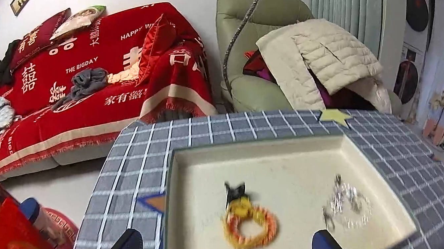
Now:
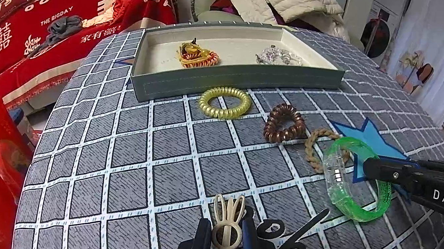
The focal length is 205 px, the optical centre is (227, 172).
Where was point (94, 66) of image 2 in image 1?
[111, 199]
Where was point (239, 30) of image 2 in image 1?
[292, 145]
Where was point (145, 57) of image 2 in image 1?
[176, 206]
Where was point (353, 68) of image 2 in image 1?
[415, 178]
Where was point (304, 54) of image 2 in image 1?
[372, 182]
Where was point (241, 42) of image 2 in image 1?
[298, 166]
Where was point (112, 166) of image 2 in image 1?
out of view
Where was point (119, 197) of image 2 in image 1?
out of view
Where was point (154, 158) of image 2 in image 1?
out of view
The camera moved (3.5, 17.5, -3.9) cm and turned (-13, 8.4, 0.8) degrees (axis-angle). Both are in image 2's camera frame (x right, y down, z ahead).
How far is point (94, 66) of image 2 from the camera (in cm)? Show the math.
In image 1: (111, 199)
Lens distortion: too large to triangulate
Depth by eye ~ 27.2 cm
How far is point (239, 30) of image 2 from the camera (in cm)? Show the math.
In image 1: (292, 145)
Lens distortion: too large to triangulate
Depth by eye ~ 34.7 cm
